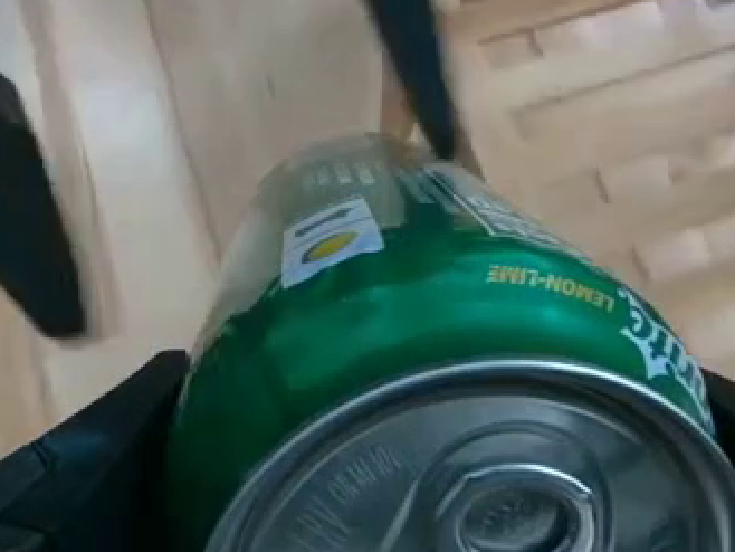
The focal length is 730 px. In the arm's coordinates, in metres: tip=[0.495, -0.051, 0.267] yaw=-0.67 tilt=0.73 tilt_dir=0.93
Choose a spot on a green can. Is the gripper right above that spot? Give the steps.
Green can: pixel (447, 387)
Going straight down, the gripper lands at: (448, 391)
Error right in the image: about -0.004 m
Error up in the image: about -0.010 m
Image right, in the arm's axes = (cos(yaw), sin(yaw)) = (cos(-0.67), sin(-0.67)) = (0.784, -0.621)
Image up, in the arm's axes = (-sin(yaw), cos(yaw)) = (0.621, 0.784)
Move = error right * image right + error up * image up = -0.004 * (0.784, -0.621) + (-0.010) * (0.621, 0.784) = (-0.009, -0.005) m
Target = tip + move = (0.495, -0.051) + (-0.009, -0.005) = (0.486, -0.056) m
Distance to move = sqrt((-0.009)^2 + (-0.005)^2) = 0.010 m
Lined up (within 0.02 m)? 0.010 < 0.02, so yes
